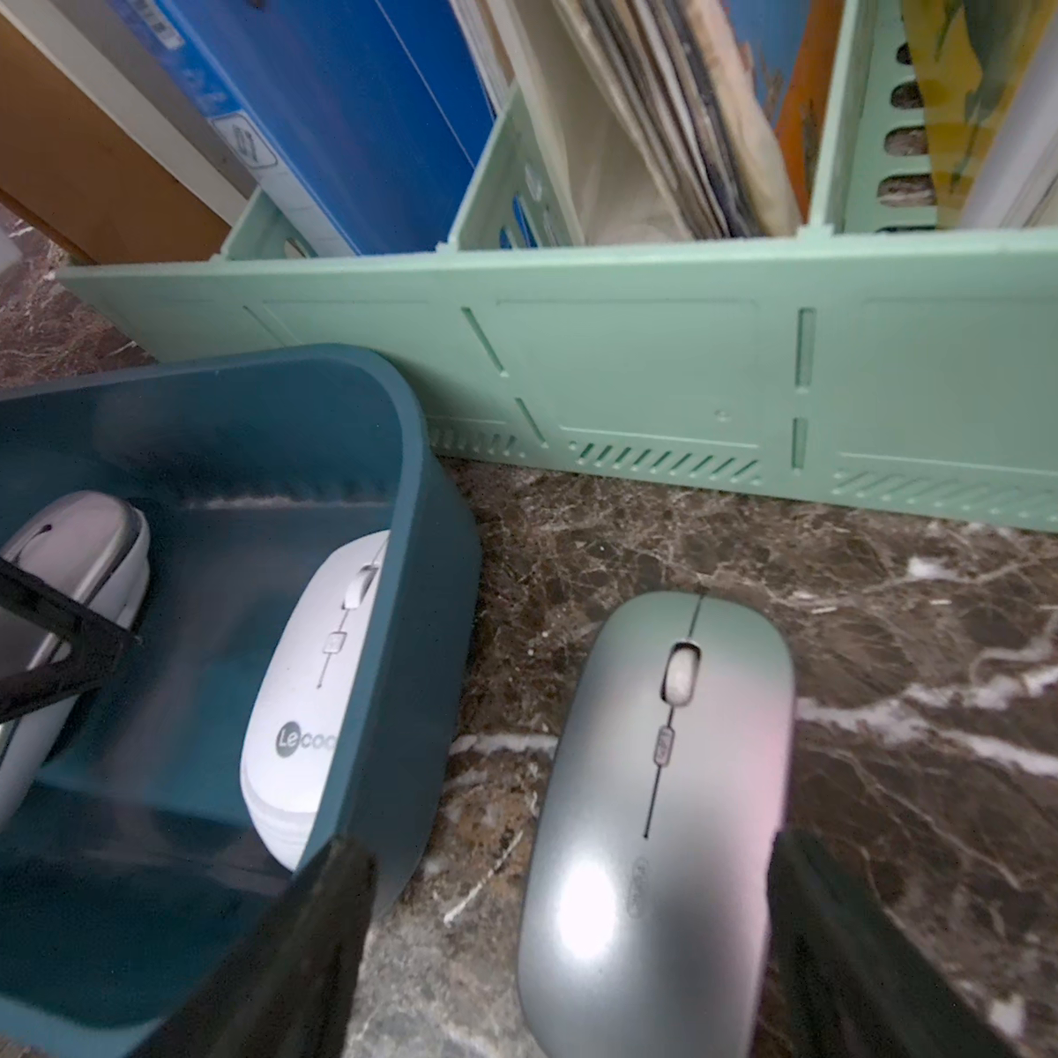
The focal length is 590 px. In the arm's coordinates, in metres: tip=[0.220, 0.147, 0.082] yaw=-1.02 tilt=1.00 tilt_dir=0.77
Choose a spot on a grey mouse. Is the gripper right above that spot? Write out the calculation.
Grey mouse: pixel (674, 750)
Going straight down, the gripper lands at: (632, 873)
Error right in the picture ≈ 0.012 m
Error up in the picture ≈ 0.025 m
Picture right, in the arm's axes = (cos(yaw), sin(yaw)) = (cos(-1.02), sin(-1.02)) = (0.523, -0.852)
Picture up, in the arm's axes = (-sin(yaw), cos(yaw)) = (0.852, 0.523)
Move = error right · picture right + error up · picture up = 0.012 · (0.523, -0.852) + 0.025 · (0.852, 0.523) = (0.028, 0.003) m
Goal = tip + move = (0.220, 0.147) + (0.028, 0.003) = (0.248, 0.150) m
Length of the move = √(0.028² + 0.003²) = 0.028 m
Lined up (within 0.02 m)? 0.028 ≥ 0.02, so no
